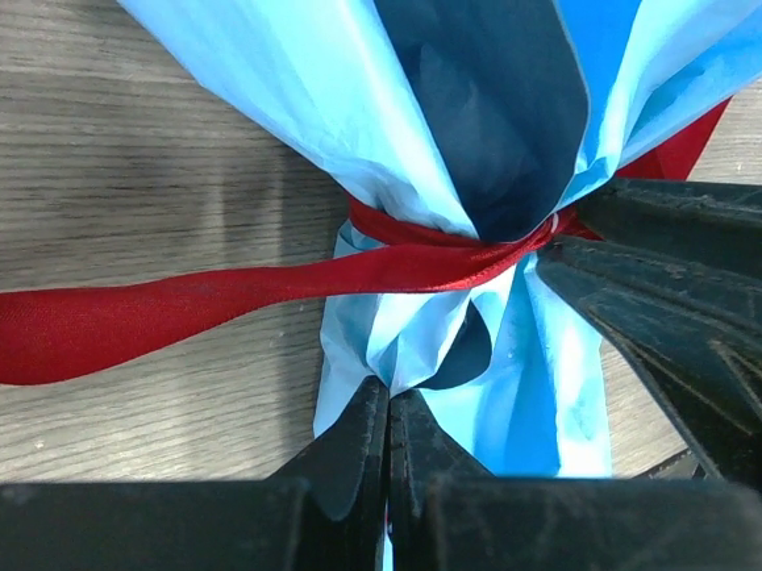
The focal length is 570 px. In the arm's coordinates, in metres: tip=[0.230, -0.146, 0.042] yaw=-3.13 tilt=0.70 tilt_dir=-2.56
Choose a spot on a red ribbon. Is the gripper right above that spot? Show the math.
Red ribbon: at (41, 336)
Where the gripper would land: (324, 335)
Offset right in the picture ≈ -0.070 m
Offset up in the picture ≈ 0.032 m
Picture right, in the arm's axes = (cos(yaw), sin(yaw)) = (cos(-3.13), sin(-3.13)) = (-1.000, -0.012)
Picture up, in the arm's axes = (-sin(yaw), cos(yaw)) = (0.012, -1.000)
Move = offset right × picture right + offset up × picture up = -0.070 × (-1.000, -0.012) + 0.032 × (0.012, -1.000) = (0.070, -0.031) m
Goal = tip + move = (0.230, -0.146) + (0.070, -0.031) = (0.300, -0.177) m
Length of the move = √(0.070² + (-0.031)²) = 0.077 m
Lined up (within 0.02 m)? 0.077 ≥ 0.02, so no
